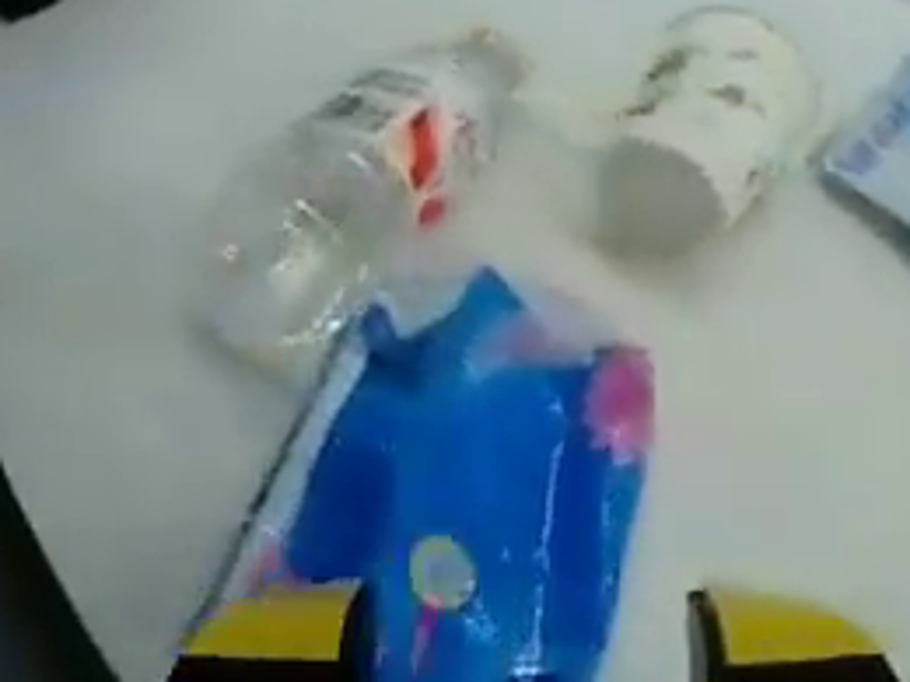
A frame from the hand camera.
Prompt: If the white paper cup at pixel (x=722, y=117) were dragged vertically to the bottom of the photo, would the bottom-right quarter contain it?
Response: yes

Prompt: To swap the places of the white paper cup and the blue snack package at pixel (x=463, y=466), which way in the image must the blue snack package move, right or left?
Response: right

